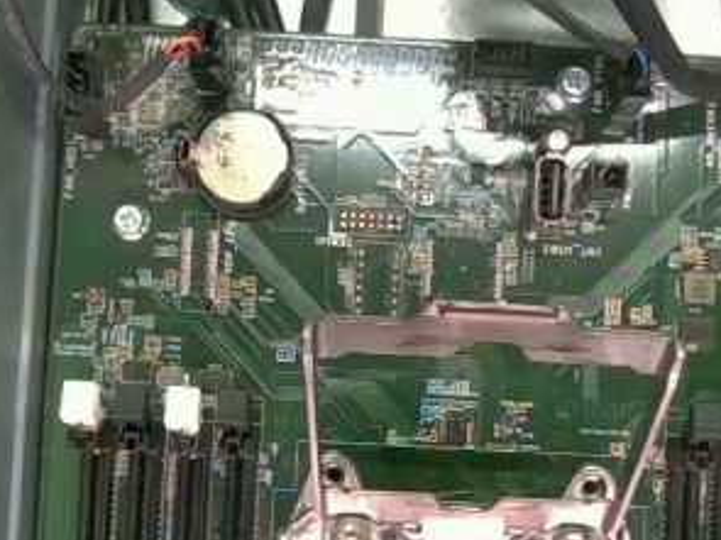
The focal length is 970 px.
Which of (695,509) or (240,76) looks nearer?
(695,509)

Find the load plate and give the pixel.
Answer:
[487,321]

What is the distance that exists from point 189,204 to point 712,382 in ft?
0.397

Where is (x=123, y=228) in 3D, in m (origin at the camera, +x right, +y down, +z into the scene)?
(-0.051, -0.009, 0.216)

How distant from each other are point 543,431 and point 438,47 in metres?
0.088

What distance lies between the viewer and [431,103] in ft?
0.719

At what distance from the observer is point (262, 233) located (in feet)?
0.708

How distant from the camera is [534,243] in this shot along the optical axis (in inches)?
8.39

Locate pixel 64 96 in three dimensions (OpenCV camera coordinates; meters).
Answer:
(-0.058, -0.034, 0.200)

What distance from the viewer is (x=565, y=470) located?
8.05 inches

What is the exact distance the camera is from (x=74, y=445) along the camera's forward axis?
7.78 inches

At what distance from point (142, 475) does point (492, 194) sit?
3.81 inches

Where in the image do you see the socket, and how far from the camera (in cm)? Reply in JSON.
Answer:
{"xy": [463, 533], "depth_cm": 19.7}

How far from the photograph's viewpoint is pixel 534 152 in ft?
0.698

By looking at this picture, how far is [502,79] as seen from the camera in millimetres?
220

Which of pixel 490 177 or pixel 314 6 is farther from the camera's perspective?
pixel 314 6

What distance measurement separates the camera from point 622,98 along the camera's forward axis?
0.688 ft

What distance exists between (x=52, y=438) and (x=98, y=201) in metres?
0.052
